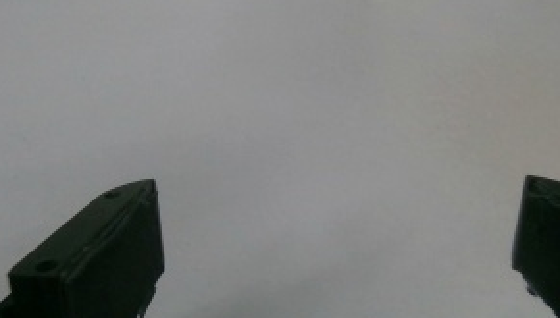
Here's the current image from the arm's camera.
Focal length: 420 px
### How far does the camera sit from the point at <351, 236>?
a. 6.3 in
b. 4.4 in
c. 3.1 in
a

### how much behind the point at <422, 180> is the point at <360, 103>
a. 1.2 in
b. 0.7 in
a

### Please compute the straight-line distance between the point at <87, 176> and the point at <360, 103>.
a. 3.0 in
b. 5.2 in
c. 1.7 in
b

### Give me the depth of the point at <87, 176>.
a. 15.5 in
b. 9.9 in
c. 6.3 in
c

### Guess how far the point at <405, 241> is from the lens.
a. 6.4 in
b. 3.9 in
c. 2.4 in
d. 1.5 in
a

